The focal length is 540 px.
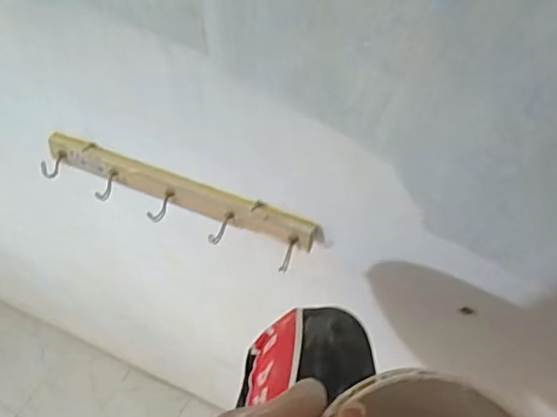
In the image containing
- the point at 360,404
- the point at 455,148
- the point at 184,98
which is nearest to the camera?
the point at 360,404

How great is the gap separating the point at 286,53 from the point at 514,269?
1.097 feet

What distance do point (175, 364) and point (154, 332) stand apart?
17.9 cm

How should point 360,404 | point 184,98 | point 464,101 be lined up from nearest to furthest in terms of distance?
point 360,404, point 464,101, point 184,98

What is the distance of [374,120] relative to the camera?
0.469 meters

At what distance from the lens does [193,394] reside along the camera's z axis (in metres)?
2.498

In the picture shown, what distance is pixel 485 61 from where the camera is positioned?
0.375 m

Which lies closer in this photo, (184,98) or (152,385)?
(184,98)

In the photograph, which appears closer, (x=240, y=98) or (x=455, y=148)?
(x=455, y=148)

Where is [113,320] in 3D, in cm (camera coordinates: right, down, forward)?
(-78.9, 53.5, 256.3)

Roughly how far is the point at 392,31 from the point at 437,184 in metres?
0.173

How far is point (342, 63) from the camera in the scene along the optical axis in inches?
17.00

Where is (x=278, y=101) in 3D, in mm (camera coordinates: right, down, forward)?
(0, -102, 509)

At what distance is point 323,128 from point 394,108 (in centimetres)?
8.5

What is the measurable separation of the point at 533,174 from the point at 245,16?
0.882 ft

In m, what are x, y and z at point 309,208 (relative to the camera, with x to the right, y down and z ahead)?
(0.038, 0.001, 0.663)

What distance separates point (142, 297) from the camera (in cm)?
250.7

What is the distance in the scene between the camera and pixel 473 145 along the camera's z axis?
17.50 inches

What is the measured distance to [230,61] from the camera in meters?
0.490

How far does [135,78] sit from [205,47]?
131 millimetres

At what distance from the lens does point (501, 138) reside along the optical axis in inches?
16.78

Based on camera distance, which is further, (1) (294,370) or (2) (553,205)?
(1) (294,370)

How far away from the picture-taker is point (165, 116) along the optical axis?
623mm
